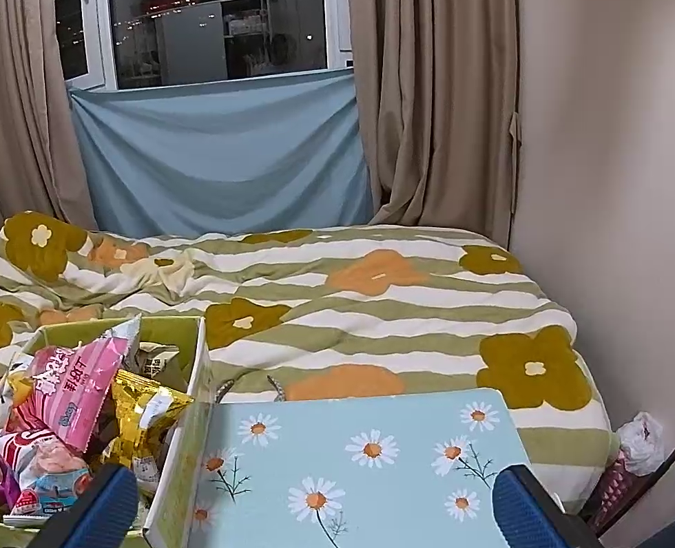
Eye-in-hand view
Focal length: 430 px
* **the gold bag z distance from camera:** 0.313 m
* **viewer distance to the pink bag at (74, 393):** 0.308 m
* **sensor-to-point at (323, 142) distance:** 1.622 m
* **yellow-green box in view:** yes
